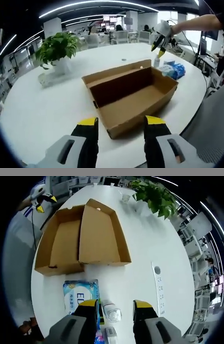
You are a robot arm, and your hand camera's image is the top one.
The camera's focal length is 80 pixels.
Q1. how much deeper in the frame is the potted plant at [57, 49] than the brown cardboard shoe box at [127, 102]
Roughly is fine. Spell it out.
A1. eight centimetres

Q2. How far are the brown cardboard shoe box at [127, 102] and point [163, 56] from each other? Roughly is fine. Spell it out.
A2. sixty-eight centimetres

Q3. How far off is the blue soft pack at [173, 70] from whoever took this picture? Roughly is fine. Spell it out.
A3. thirty-six centimetres

